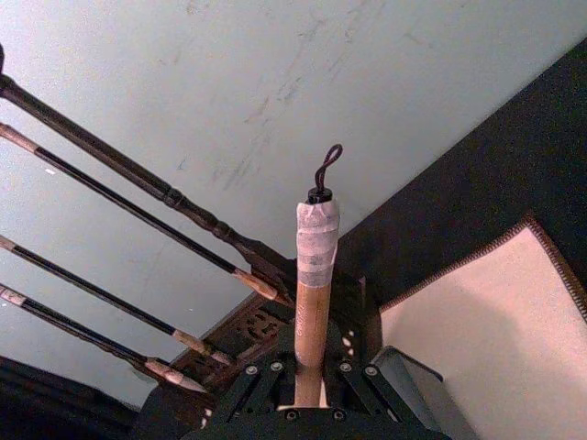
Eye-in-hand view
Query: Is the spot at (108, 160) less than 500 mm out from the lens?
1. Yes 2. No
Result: 1. Yes
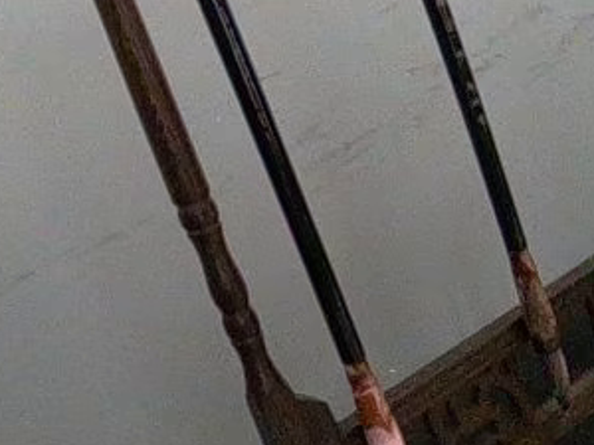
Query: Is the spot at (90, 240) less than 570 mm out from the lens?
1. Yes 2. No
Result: 1. Yes
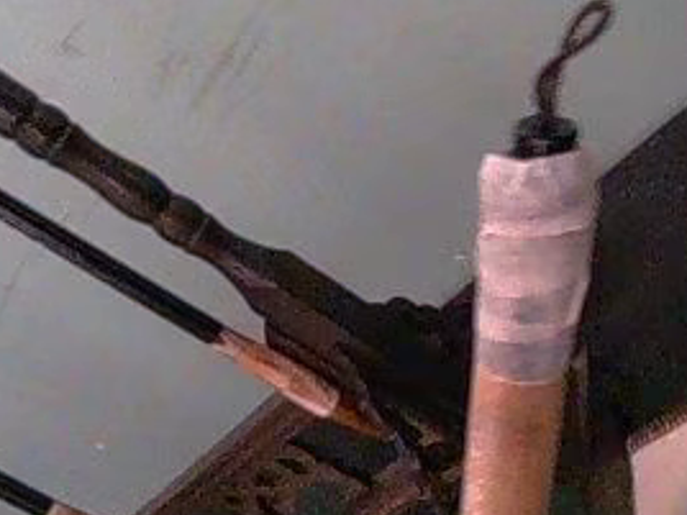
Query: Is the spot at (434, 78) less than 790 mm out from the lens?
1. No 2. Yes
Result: 2. Yes
